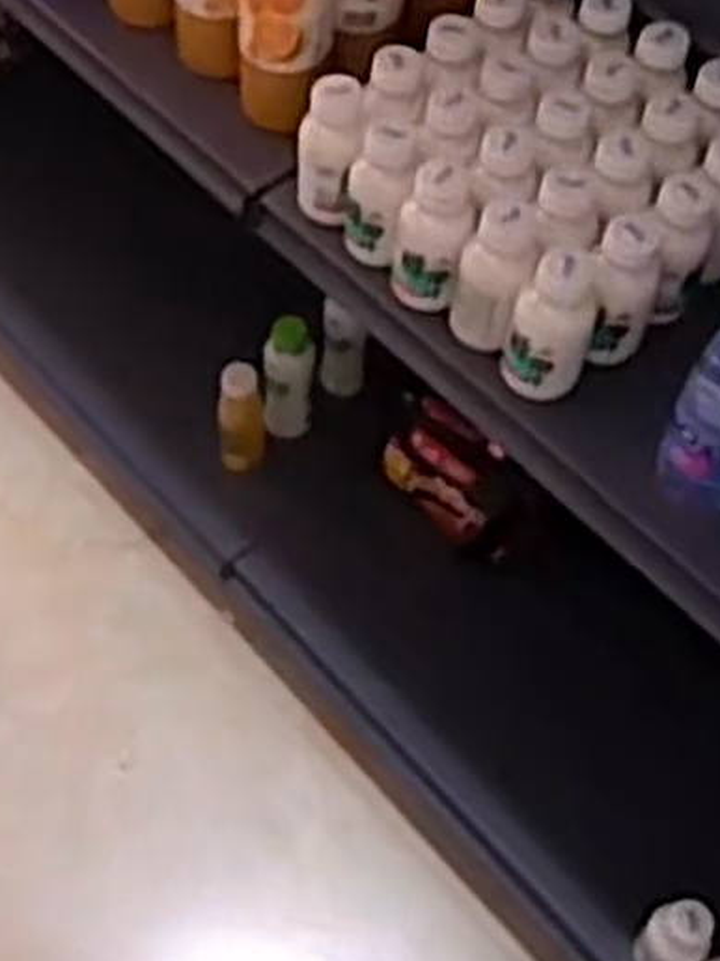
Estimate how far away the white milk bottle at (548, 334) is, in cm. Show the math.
Endpoints: (572, 249), (533, 401)
Physical span ≈ 11.7 cm
Apparent span = √((572 - 533)² + (401 - 249)²) = 157 px
Focal length ≈ 1410 px
Depth = focal length × physical span / apparent span = 1410 × 11.7 / 157 = 105.1 cm
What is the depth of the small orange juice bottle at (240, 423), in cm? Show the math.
Endpoints: (234, 360), (246, 472)
Physical span ≈ 13.4 cm
Apparent span = √((246 - 234)² + (472 - 360)²) = 113 px
Depth = focal length × physical span / apparent span = 1410 × 13.4 / 113 = 167.2 cm
